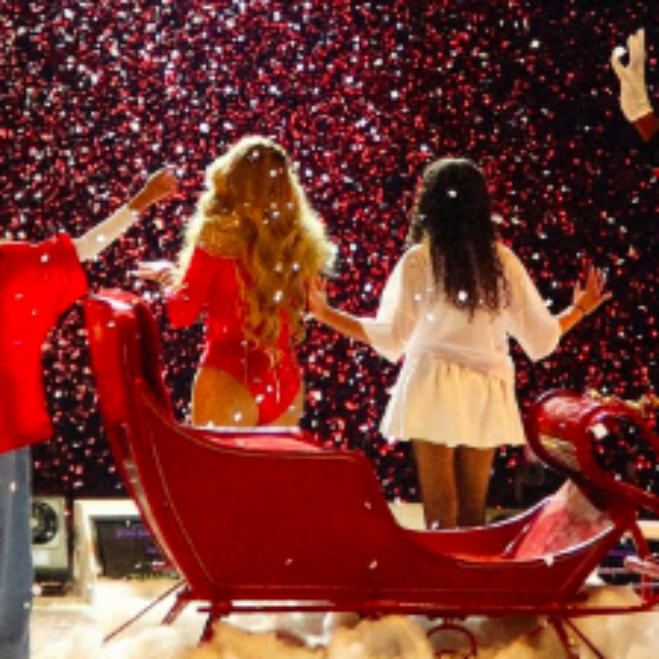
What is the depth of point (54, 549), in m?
6.793
